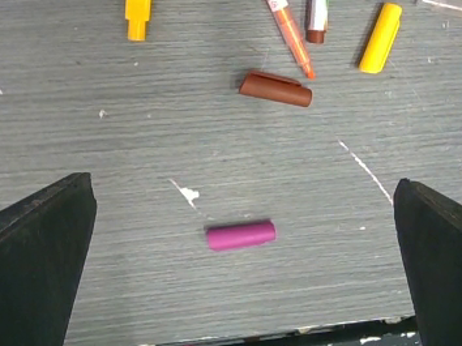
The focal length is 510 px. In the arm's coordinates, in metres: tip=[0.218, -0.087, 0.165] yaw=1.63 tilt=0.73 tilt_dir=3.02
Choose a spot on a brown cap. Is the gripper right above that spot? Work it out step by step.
Brown cap: pixel (260, 85)
Going straight down, the gripper lands at: (204, 112)
Error right in the picture ≈ 0.030 m
Error up in the picture ≈ 0.017 m
Picture right, in the arm's axes = (cos(yaw), sin(yaw)) = (cos(1.63), sin(1.63)) = (-0.059, 0.998)
Picture up, in the arm's axes = (-sin(yaw), cos(yaw)) = (-0.998, -0.059)
Move = error right × picture right + error up × picture up = 0.030 × (-0.059, 0.998) + 0.017 × (-0.998, -0.059) = (-0.019, 0.029) m
Target = tip + move = (0.218, -0.087) + (-0.019, 0.029) = (0.199, -0.058) m
Length of the move = √((-0.019)² + 0.029²) = 0.035 m
Lined up (within 0.02 m)? 0.035 ≥ 0.02, so no
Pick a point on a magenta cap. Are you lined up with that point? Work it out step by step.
Magenta cap: pixel (229, 236)
Going straight down, the gripper lands at: (204, 112)
Error right in the picture ≈ 0.014 m
Error up in the picture ≈ -0.074 m
Picture right, in the arm's axes = (cos(yaw), sin(yaw)) = (cos(1.63), sin(1.63)) = (-0.059, 0.998)
Picture up, in the arm's axes = (-sin(yaw), cos(yaw)) = (-0.998, -0.059)
Move = error right × picture right + error up × picture up = 0.014 × (-0.059, 0.998) + (-0.074) × (-0.998, -0.059) = (0.073, 0.018) m
Target = tip + move = (0.218, -0.087) + (0.073, 0.018) = (0.291, -0.069) m
Length of the move = √(0.073² + 0.018²) = 0.075 m
Lined up (within 0.02 m)? 0.075 ≥ 0.02, so no
